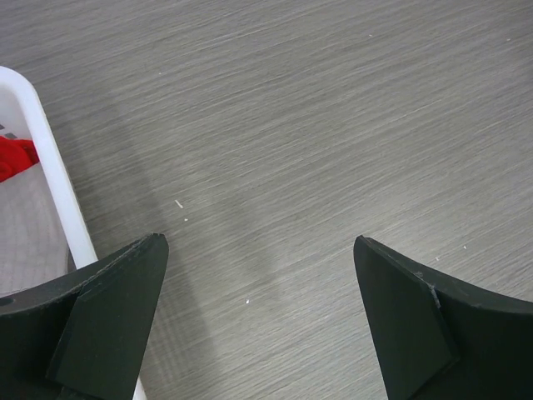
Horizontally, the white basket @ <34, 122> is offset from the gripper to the left.
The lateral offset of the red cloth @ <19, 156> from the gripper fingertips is 21.0 centimetres to the left.
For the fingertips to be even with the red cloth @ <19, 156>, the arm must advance 13.0 centimetres.
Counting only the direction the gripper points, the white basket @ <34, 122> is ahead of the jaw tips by 10.8 centimetres.
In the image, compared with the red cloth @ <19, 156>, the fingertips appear lower.
